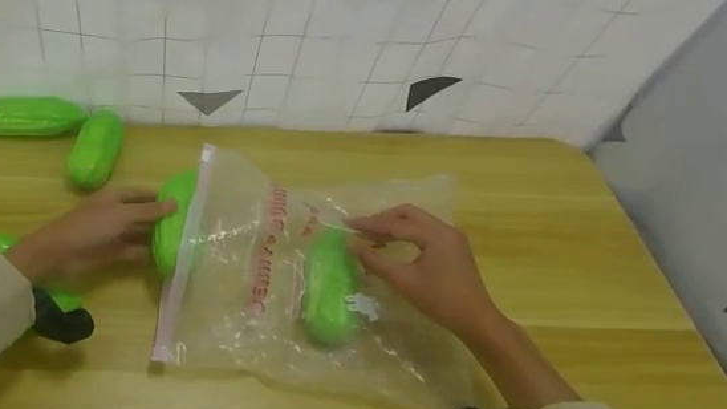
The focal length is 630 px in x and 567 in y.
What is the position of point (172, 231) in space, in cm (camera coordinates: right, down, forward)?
(-16.8, 3.1, 56.2)

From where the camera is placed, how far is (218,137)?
75.3 cm

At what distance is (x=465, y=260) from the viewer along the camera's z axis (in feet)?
1.909

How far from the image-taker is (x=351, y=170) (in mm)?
740

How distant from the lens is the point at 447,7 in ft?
2.240

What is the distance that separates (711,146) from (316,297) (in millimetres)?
465

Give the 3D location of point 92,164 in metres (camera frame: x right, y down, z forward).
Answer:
(-0.277, -0.041, 0.624)

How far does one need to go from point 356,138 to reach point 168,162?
0.241m

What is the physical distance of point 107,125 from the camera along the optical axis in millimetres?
664

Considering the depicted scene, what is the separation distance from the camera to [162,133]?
2.408 feet

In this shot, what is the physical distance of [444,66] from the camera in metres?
0.763

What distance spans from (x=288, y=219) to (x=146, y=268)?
0.489 ft

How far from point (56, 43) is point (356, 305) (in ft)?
1.375

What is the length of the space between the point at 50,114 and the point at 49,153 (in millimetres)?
52

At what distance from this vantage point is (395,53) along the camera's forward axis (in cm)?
72.3

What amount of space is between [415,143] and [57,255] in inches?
19.42

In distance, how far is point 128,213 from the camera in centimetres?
53.8

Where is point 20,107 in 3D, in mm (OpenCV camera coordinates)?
(-383, -117, 646)
